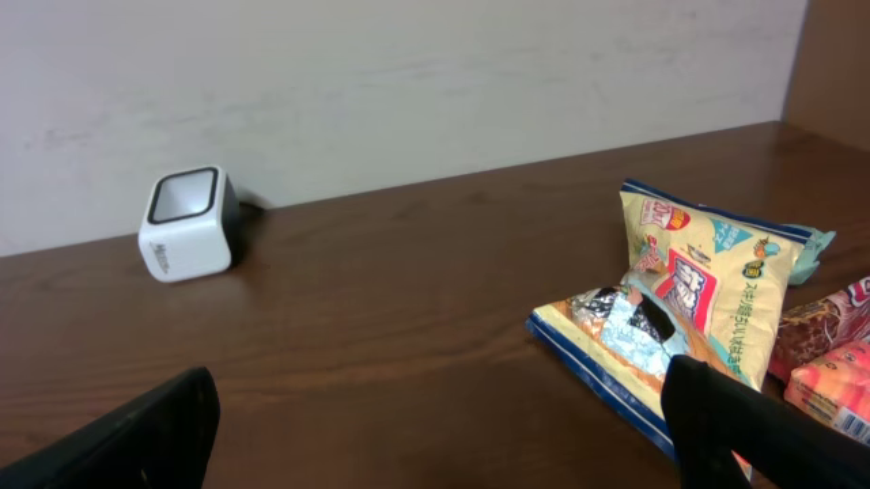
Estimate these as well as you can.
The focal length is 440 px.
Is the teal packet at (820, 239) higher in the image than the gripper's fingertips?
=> yes
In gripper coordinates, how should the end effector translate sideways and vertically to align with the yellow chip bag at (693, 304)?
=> right: 18.3 cm / down: 9.6 cm
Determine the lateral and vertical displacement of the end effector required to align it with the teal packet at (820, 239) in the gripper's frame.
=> right: 30.0 cm / down: 6.7 cm
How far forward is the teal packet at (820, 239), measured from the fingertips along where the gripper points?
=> 23.9 cm
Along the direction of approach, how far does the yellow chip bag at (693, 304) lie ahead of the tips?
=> 19.0 cm
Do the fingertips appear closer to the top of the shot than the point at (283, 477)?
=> yes
